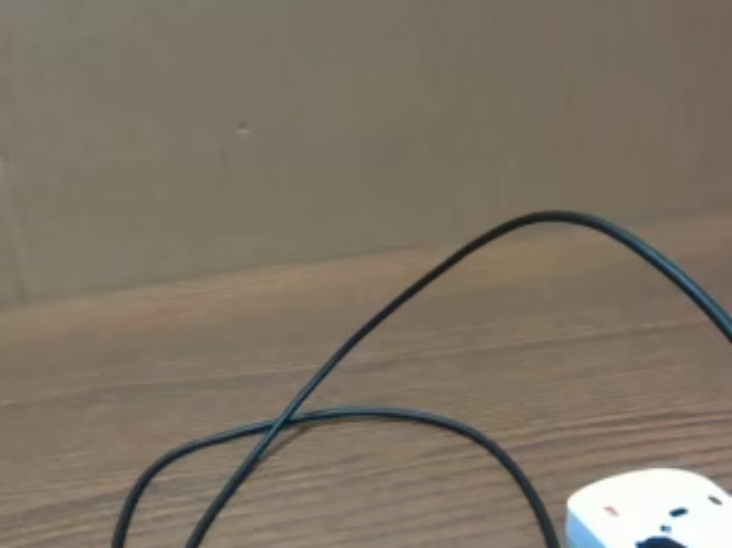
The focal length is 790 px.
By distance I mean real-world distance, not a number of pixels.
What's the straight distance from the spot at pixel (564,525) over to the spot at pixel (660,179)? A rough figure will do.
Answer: 389 millimetres
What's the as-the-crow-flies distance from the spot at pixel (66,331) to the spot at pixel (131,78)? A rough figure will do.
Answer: 194 millimetres
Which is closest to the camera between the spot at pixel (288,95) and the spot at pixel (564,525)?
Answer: The spot at pixel (564,525)
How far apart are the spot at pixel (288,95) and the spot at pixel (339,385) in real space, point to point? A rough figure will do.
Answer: 236 millimetres
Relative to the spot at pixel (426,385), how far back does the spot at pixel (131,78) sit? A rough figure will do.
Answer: 97 millimetres
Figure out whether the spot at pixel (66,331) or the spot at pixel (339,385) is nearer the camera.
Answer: The spot at pixel (339,385)
